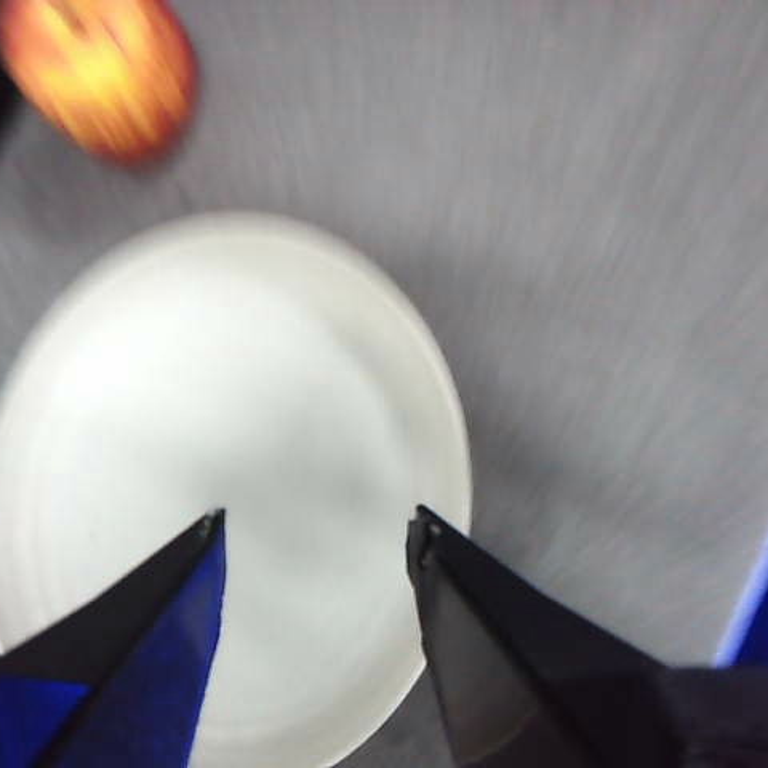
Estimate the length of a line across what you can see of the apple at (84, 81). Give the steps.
Real size ≈ 7.2 cm
Opposite edges: (15, 81), (196, 81)
Apparent size = 196 − 15 = 181 px
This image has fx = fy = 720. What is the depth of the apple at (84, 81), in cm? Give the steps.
Depth = focal length × real size ÷ apparent size = 720 × 7.2 ÷ 181 = 28.6 cm
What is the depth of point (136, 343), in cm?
30.7
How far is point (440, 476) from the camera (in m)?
0.245
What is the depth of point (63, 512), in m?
0.305
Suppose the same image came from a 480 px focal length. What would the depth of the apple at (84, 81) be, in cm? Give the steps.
Depth = focal length × real size ÷ apparent size = 480 × 7.2 ÷ 181 = 19.1 cm
